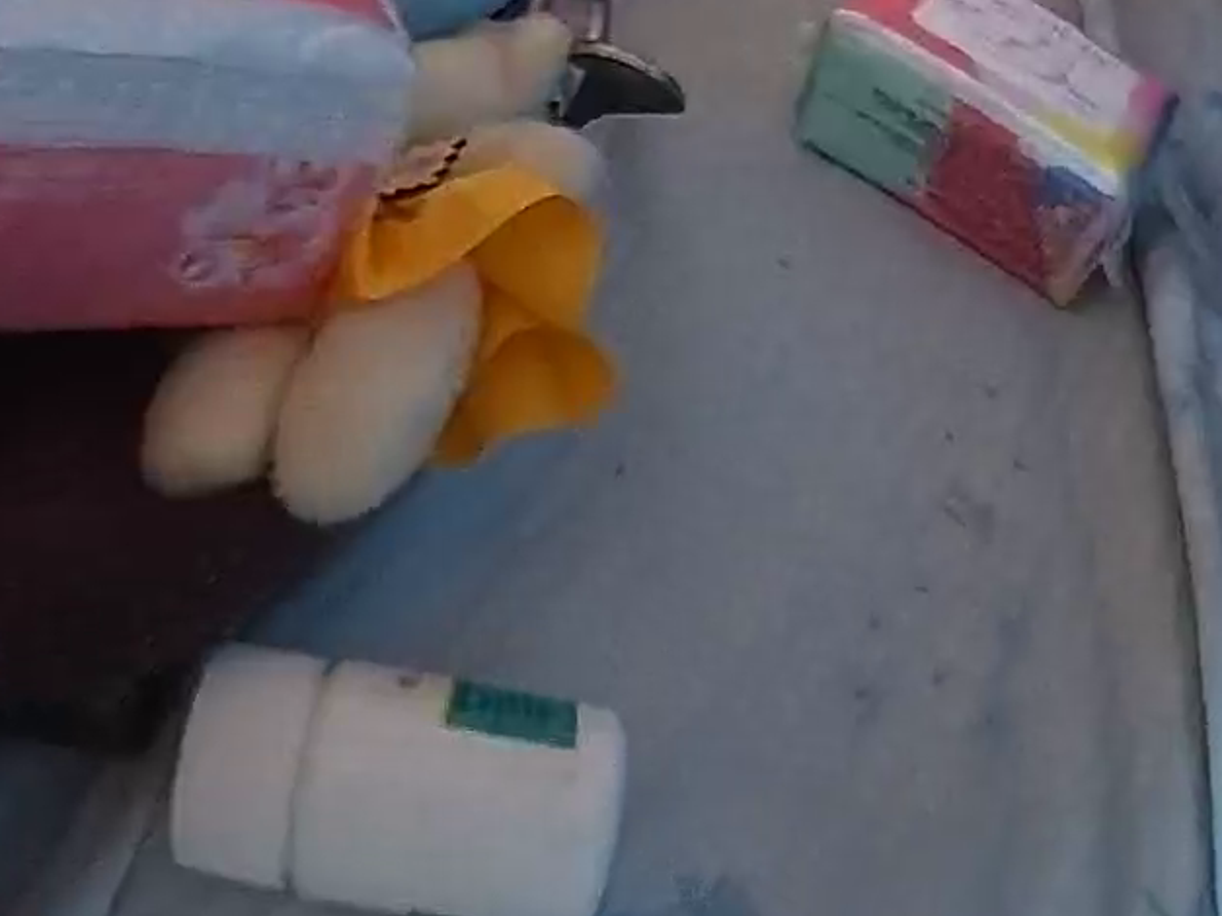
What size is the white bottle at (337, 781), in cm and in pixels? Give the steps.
Physical size ≈ 5.8 cm
Opposite edges: (176, 754), (617, 829)
Apparent size = √((617 - 176)² + (829 - 754)²) = 447 px
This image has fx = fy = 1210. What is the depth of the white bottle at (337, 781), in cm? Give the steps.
Distance = focal length · physical size / apparent size = 1210 · 5.8 / 447 = 15.7 cm
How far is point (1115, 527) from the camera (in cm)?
23.4
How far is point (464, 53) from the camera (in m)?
0.182
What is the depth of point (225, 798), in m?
0.152
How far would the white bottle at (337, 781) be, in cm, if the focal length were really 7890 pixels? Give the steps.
Distance = focal length · physical size / apparent size = 7890 · 5.8 / 447 = 102.4 cm
